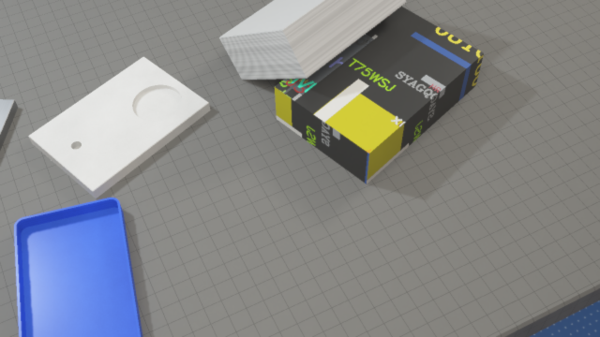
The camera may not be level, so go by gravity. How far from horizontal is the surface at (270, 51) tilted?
90°

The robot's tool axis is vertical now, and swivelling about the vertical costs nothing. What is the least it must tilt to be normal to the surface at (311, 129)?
90°

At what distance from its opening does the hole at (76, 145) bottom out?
0.006 m

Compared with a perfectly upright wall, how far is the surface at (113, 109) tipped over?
90°

